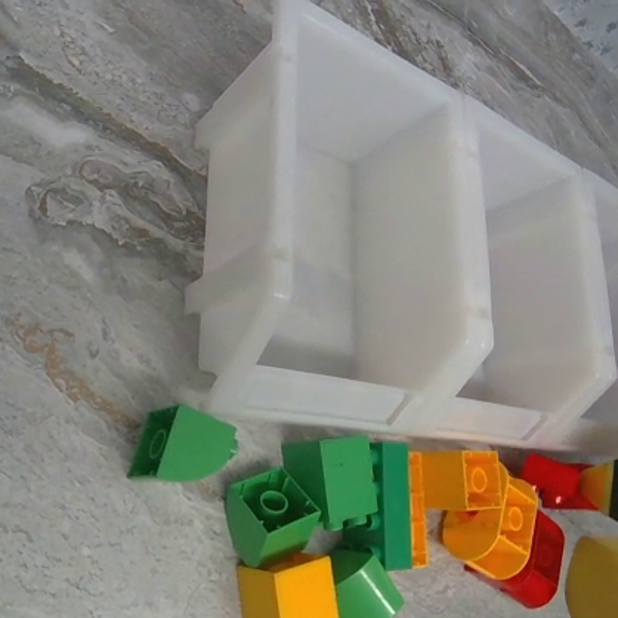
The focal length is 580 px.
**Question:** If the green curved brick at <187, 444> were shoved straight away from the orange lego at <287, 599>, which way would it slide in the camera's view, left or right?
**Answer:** left

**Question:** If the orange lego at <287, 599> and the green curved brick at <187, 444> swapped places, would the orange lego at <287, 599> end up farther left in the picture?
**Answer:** yes

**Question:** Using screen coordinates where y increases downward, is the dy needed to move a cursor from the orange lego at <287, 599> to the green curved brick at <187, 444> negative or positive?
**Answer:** negative

